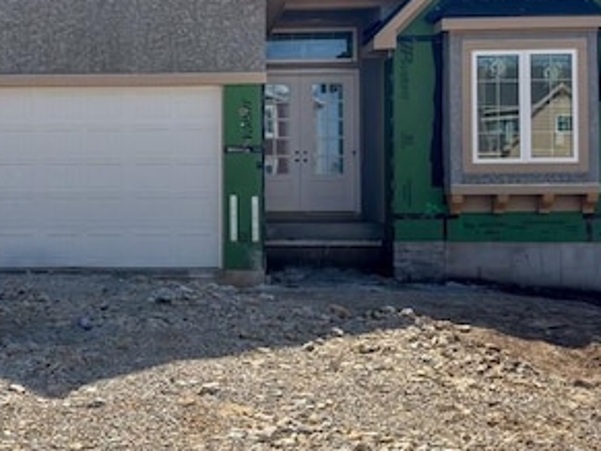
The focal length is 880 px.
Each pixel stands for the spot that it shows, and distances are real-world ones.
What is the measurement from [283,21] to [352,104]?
162 cm

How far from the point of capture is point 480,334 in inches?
337

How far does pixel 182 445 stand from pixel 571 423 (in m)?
2.59

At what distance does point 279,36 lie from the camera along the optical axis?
13.4 metres

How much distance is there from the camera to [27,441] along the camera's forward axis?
201 inches

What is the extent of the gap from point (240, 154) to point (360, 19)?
3.77 meters

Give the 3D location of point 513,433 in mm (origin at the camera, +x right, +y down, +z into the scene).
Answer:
(1270, 1247, 5811)

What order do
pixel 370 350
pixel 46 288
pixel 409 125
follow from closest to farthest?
pixel 370 350, pixel 46 288, pixel 409 125

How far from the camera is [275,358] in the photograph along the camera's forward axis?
286 inches

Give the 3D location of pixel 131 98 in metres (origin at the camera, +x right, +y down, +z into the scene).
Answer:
(-2.07, -1.56, 10.64)

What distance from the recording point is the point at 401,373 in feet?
23.1

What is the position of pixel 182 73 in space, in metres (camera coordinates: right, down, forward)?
(-1.41, -1.84, 10.52)

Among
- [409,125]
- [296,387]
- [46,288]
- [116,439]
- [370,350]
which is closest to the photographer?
[116,439]

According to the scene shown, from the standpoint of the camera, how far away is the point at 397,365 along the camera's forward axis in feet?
23.9

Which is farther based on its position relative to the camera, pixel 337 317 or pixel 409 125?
pixel 409 125

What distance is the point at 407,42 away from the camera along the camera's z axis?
462 inches

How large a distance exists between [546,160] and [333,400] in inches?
253

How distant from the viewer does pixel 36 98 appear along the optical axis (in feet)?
34.3

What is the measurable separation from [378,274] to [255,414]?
22.0 ft

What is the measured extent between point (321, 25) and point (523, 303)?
518 cm

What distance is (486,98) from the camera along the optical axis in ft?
37.9

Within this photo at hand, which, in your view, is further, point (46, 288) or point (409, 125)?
point (409, 125)

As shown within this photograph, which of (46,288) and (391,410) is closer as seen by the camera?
(391,410)
